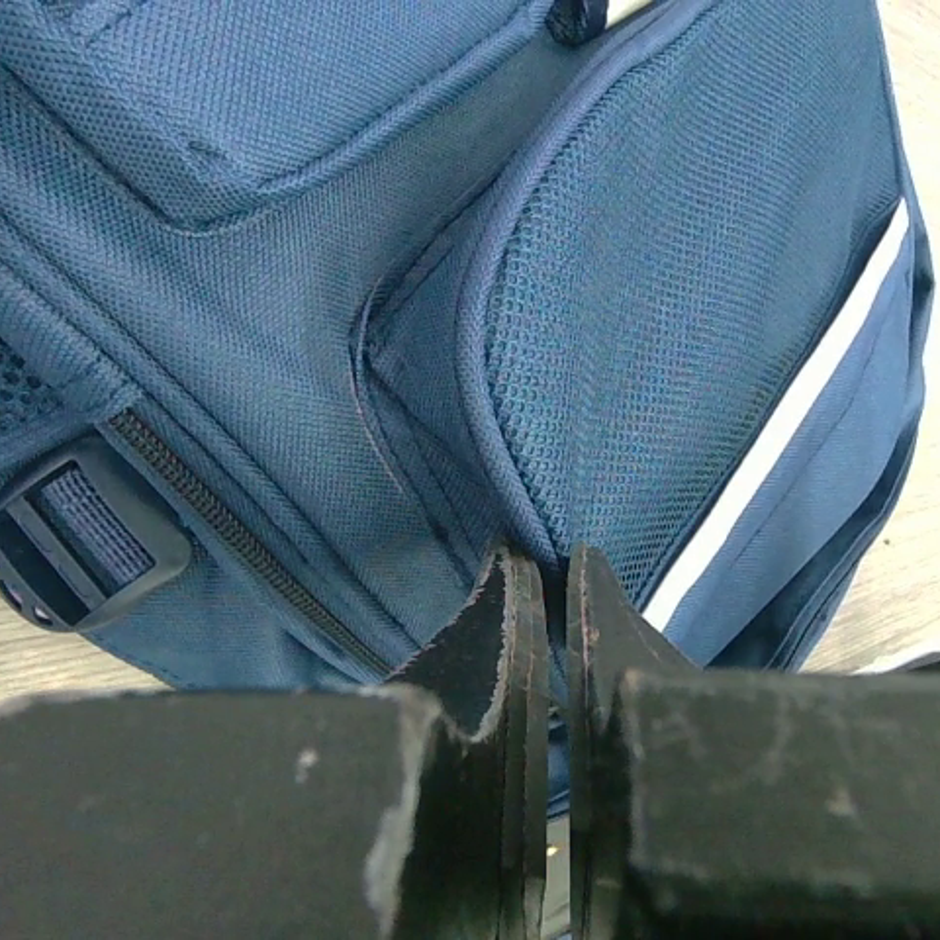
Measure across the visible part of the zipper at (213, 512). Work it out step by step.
True size ≈ 6.7 cm
Edges: (117, 416), (370, 669)
Apparent size = sqrt((370 - 117)^2 + (669 - 416)^2) = 358 px
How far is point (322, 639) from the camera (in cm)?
15.1
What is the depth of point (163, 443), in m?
0.128
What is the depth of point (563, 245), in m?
0.145
